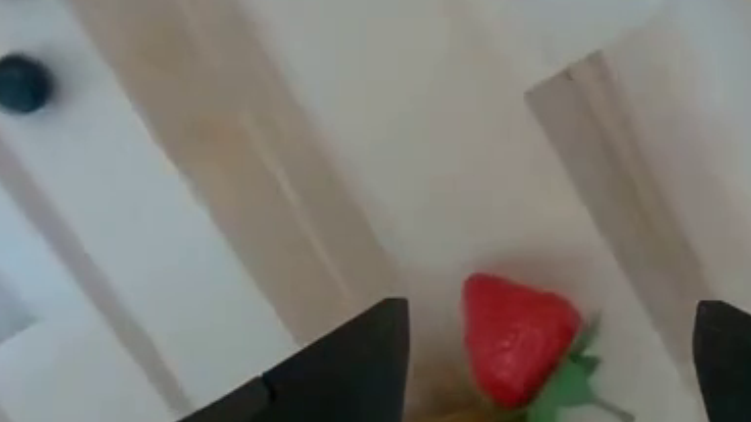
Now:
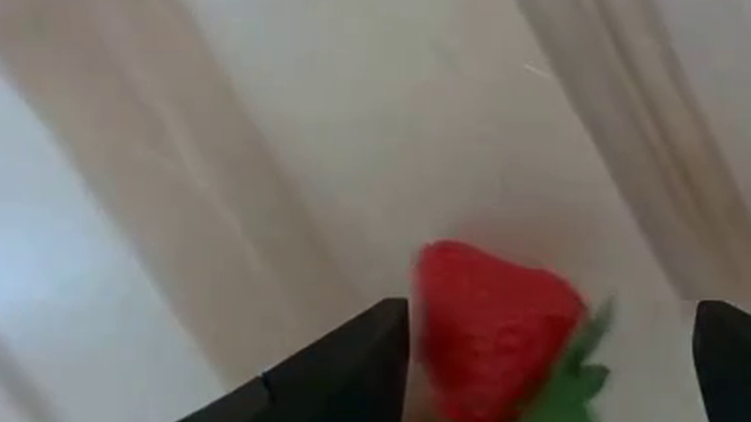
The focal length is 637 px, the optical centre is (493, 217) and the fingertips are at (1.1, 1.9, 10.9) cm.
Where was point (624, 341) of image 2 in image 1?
[609, 338]
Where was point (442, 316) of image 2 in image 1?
[487, 323]
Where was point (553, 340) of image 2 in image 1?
[564, 337]
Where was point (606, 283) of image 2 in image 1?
[596, 299]
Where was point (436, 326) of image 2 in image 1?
[483, 329]
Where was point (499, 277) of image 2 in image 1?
[524, 296]
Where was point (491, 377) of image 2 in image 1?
[524, 361]
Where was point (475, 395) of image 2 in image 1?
[508, 376]
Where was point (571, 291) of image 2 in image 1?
[573, 307]
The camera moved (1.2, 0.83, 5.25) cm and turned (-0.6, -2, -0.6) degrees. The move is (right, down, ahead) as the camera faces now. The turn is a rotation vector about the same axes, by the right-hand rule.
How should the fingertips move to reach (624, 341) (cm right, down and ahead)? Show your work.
Match in image 1: (609, 338)
Lens distortion: small
With the camera's turn undone = (609, 338) rotated by (0.6, 2, 0.6) degrees = (631, 333)
Shift in y = 333 - 341 = -8 px, too small to triangulate
Estimated depth ~ 12.7 cm
Right of the camera = (x - centre x) * depth / focal length = (624 - 493) * 12.7 / 637 = 2.6 cm
Down from the camera = (y - centre y) * depth / focal length = (341 - 217) * 12.7 / 637 = 2.5 cm
From the fingertips = (right, down, depth) - fingertips = (2.6, 2.5, 12.7) - (1.1, 1.9, 10.9) = (1.5, 0.6, 1.8) cm
Between the fingers? maybe
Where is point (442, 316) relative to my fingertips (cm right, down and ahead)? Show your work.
Match in image 1: (487, 323)
Lens distortion: small
With the camera's turn undone = (487, 323) rotated by (0.6, 2, 0.6) degrees = (508, 316)
Shift in x = 508 - 442 = 66 px
Pixels from centre = 508 - 493 = 15 px
Depth = (focal length * move right - pixels from centre * move ahead) / shift = (637 * 1.2 - 15 * 5.25) / 66 = (764.4 - 78.75) / 66 = 685.65 / 66 = 10.4 cm
Right of the camera = (x - centre x) * depth / focal length = (442 - 493) * 10.4 / 637 = -0.8 cm
Down from the camera = (y - centre y) * depth / focal length = (316 - 217) * 10.4 / 637 = 1.6 cm
From the fingertips = (right, down, depth) - fingertips = (-0.8, 1.6, 10.4) - (1.1, 1.9, 10.9) = (-1.9, -0.3, -0.5) cm
Between the fingers? yes
